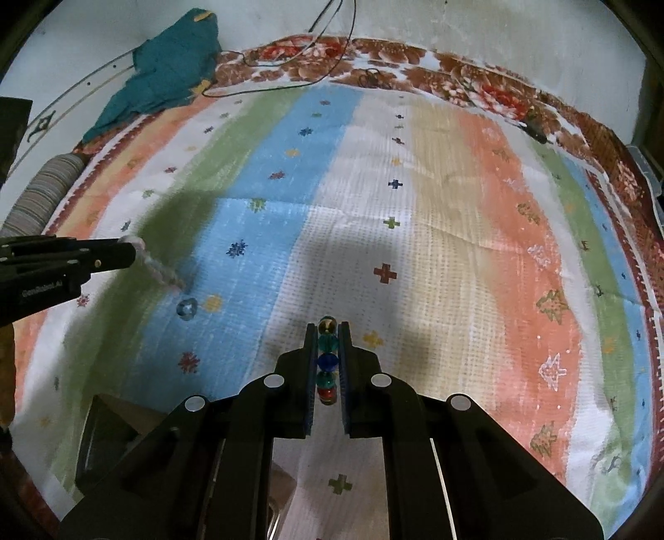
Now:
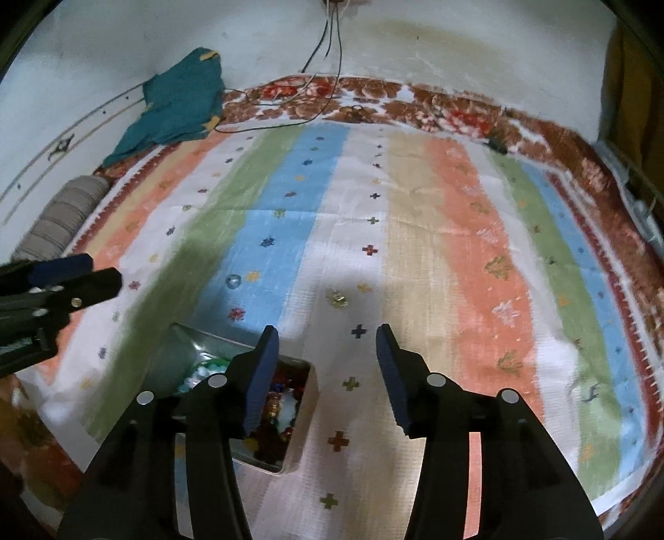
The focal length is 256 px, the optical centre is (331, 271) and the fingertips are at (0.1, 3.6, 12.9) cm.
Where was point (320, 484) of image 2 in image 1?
out of view
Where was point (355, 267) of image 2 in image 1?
[362, 301]
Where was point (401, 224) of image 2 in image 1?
[434, 231]
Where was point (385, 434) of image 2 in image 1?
out of view
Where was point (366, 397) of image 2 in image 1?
[360, 506]
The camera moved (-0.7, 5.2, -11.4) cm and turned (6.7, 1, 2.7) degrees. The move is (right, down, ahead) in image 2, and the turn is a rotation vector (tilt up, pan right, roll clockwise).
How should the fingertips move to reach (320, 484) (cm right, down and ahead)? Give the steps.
In image 1: out of view, so can't triangulate
Depth ≈ 15.9 cm
Right of the camera ≈ -1.0 cm
Down from the camera ≈ 17.9 cm
From the fingertips = (right, down, depth) − fingertips = (-1.0, 17.9, 15.9) − (0.1, 3.6, 12.9) = (-1.1, 14.3, 3.0) cm
Between the fingers? no
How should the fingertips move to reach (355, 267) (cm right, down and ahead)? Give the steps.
In image 1: (362, 301)
Lens distortion: small
Without the rotation = (362, 301) rotated by (-6.7, -1, -2.7) degrees = (360, 330)
Parallax in y = 330 − 267 = 63 px
Pixels from centre = 330 − 271 = 59 px
Depth = (focal length × move down − pixels from centre × move ahead) ÷ parallax = (256 × 5.2 − 59 × (-11.4)) ÷ 63 = (1331.2 − (-672.6)) ÷ 63 = 2003.8 ÷ 63 = 31.8 cm
Right of the camera = (x − centre x) × depth ÷ focal length = (355 − 331) × 31.8 ÷ 256 = 3.0 cm
Down from the camera = (y − centre y) × depth ÷ focal length = (267 − 271) × 31.8 ÷ 256 = -0.5 cm
From the fingertips = (right, down, depth) − fingertips = (3.0, -0.5, 31.8) − (0.1, 3.6, 12.9) = (2.9, -4.1, 18.9) cm
Between the fingers? no
